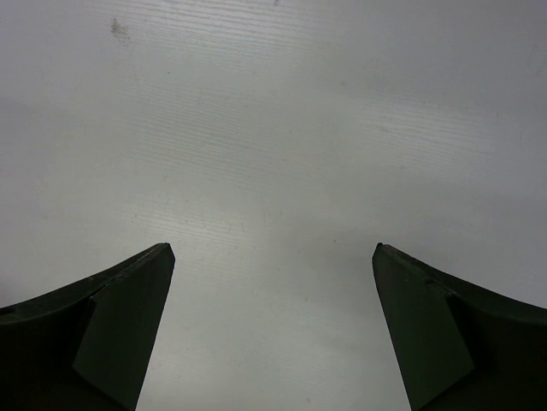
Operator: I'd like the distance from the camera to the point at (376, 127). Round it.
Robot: 29 centimeters
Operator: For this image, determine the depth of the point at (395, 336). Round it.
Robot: 12 centimeters
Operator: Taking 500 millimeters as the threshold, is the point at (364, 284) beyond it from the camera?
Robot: no
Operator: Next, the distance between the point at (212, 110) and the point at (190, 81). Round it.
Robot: 3 centimeters
